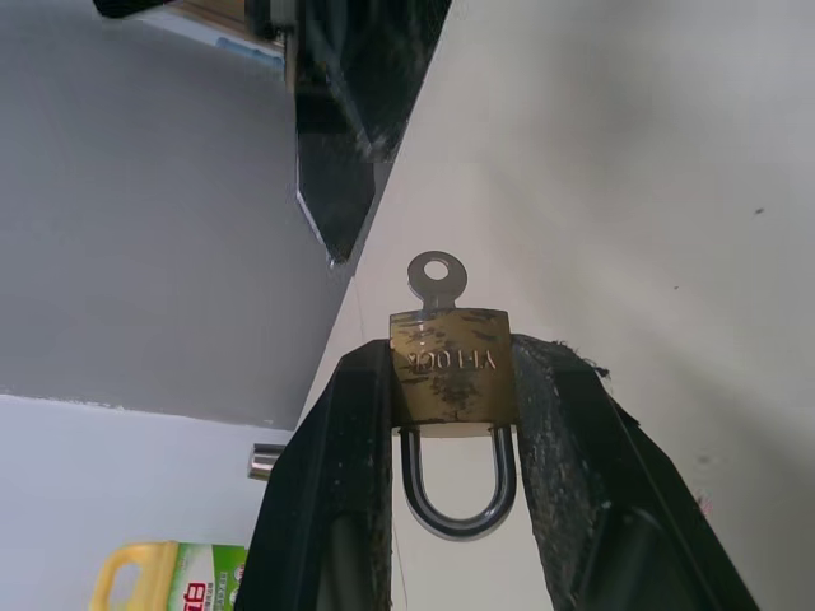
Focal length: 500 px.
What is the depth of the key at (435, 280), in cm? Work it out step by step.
Physical size ≈ 1.3 cm
Endpoints: (409, 280), (466, 280)
Apparent size = 466 − 409 = 57 px
Depth = focal length × physical size ÷ apparent size = 500 × 1.3 ÷ 57 = 11.4 cm
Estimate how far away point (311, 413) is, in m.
0.07
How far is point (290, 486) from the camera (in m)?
0.06
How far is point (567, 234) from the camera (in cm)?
23.7
